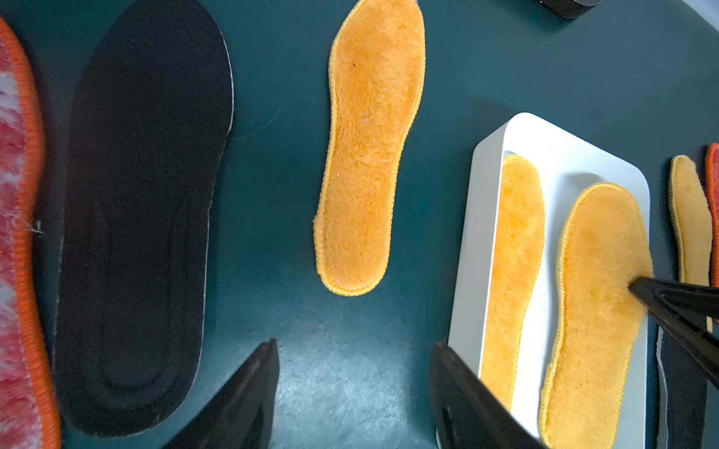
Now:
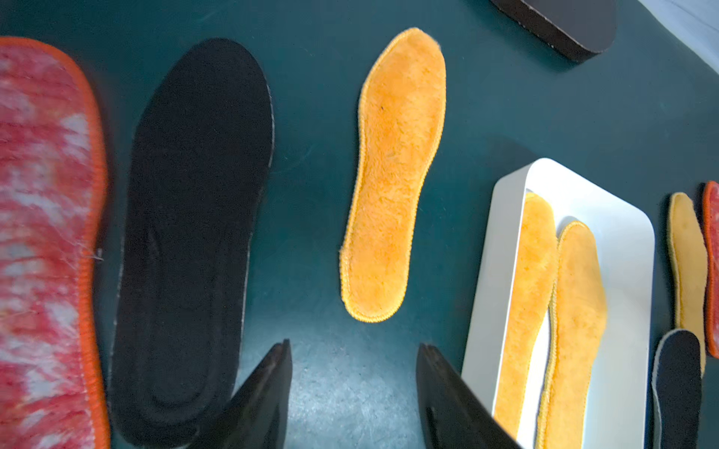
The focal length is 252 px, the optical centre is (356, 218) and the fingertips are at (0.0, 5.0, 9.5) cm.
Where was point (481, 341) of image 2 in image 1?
[466, 314]
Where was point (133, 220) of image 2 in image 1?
[76, 189]
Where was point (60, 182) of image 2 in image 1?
out of view
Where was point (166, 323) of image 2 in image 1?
[118, 300]
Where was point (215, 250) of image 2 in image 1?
[171, 221]
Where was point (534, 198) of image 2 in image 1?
[518, 160]
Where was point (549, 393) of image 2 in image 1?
[556, 366]
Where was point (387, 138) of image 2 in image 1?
[361, 98]
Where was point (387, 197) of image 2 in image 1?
[363, 161]
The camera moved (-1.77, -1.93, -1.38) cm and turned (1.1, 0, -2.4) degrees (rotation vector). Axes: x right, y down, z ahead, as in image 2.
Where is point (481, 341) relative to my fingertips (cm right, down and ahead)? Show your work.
Same point in image 1: (466, 314)
Lens distortion: small, but non-square pixels can throw off triangulation
Depth ≈ 20.3 cm
Right of the camera ≈ 10.1 cm
Down from the camera ≈ 9.3 cm
Offset = (right, down, depth) - fingertips = (10.1, 9.3, 20.3) - (0.0, 5.0, 9.5) = (10.1, 4.3, 10.8) cm
Would closing now pinch that exact spot? no
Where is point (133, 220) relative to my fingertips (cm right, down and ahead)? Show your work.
Same point in image 1: (76, 189)
Lens distortion: small
Corrected for the turn = (76, 189) rotated by (-1.1, 0, 2.4) degrees = (78, 182)
Parallax in x = 78 - 133 = -55 px
Pixels from centre = 78 - 356 = -278 px
Depth = (focal length × move right - pixels from centre × move ahead) / parallax = (252 × (-1.77) - (-278) × (-1.38)) / (-55) = (-446.04 - 383.64) / (-55) = -829.68 / (-55) = 15.1 cm
Right of the camera = (x - centre x) × depth / focal length = (133 - 356) × 15.1 / 252 = -13.4 cm
Down from the camera = (y - centre y) × depth / focal length = (220 - 218) × 15.1 / 252 = 0.1 cm
Offset = (right, down, depth) - fingertips = (-13.4, 0.1, 15.1) - (0.0, 5.0, 9.5) = (-13.4, -4.9, 5.6) cm
Would closing now pinch that exact spot? no
